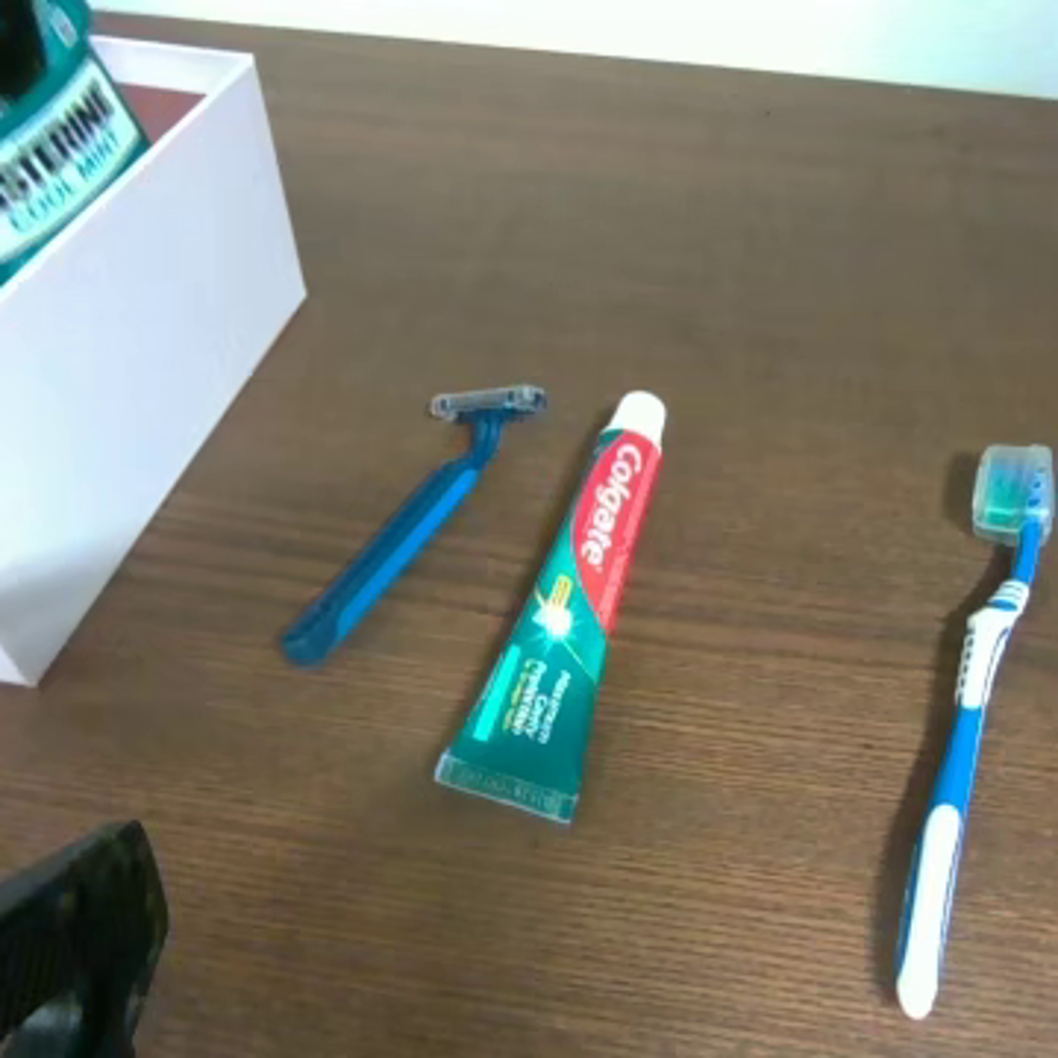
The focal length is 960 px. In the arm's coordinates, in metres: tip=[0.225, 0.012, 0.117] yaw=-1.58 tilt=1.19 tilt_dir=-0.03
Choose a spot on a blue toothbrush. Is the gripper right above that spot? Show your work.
Blue toothbrush: pixel (1012, 512)
Where the gripper would land: below the picture
Error right in the picture ≈ 0.128 m
Error up in the picture ≈ 0.172 m
Picture right, in the arm's axes = (cos(yaw), sin(yaw)) = (cos(-1.58), sin(-1.58)) = (-0.009, -1.000)
Picture up, in the arm's axes = (-sin(yaw), cos(yaw)) = (1.000, -0.009)
Move = error right × picture right + error up × picture up = 0.128 × (-0.009, -1.000) + 0.172 × (1.000, -0.009) = (0.171, -0.130) m
Target = tip + move = (0.225, 0.012) + (0.171, -0.130) = (0.396, -0.118) m
Distance to move = √(0.171² + (-0.130)²) = 0.215 m
Lined up (within 0.02 m)? 0.215 ≥ 0.02, so no
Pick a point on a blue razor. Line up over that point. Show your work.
Blue razor: pixel (483, 409)
Where the gripper would land: below the picture
Error right in the picture ≈ -0.044 m
Error up in the picture ≈ 0.220 m
Picture right, in the arm's axes = (cos(yaw), sin(yaw)) = (cos(-1.58), sin(-1.58)) = (-0.009, -1.000)
Picture up, in the arm's axes = (-sin(yaw), cos(yaw)) = (1.000, -0.009)
Move = error right × picture right + error up × picture up = -0.044 × (-0.009, -1.000) + 0.220 × (1.000, -0.009) = (0.220, 0.042) m
Target = tip + move = (0.225, 0.012) + (0.220, 0.042) = (0.445, 0.054) m
Distance to move = √(0.220² + 0.042²) = 0.224 m
Lined up before the move (within 0.02 m)? 0.224 ≥ 0.02, so no
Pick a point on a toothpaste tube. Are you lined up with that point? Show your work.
Toothpaste tube: pixel (515, 759)
Where the gripper would land: below the picture
Error right in the picture ≈ -0.021 m
Error up in the picture ≈ 0.082 m
Picture right, in the arm's axes = (cos(yaw), sin(yaw)) = (cos(-1.58), sin(-1.58)) = (-0.009, -1.000)
Picture up, in the arm's axes = (-sin(yaw), cos(yaw)) = (1.000, -0.009)
Move = error right × picture right + error up × picture up = -0.021 × (-0.009, -1.000) + 0.082 × (1.000, -0.009) = (0.082, 0.020) m
Target = tip + move = (0.225, 0.012) + (0.082, 0.020) = (0.307, 0.032) m
Distance to move = √(0.082² + 0.020²) = 0.084 m
Lined up (within 0.02 m)? 0.084 ≥ 0.02, so no
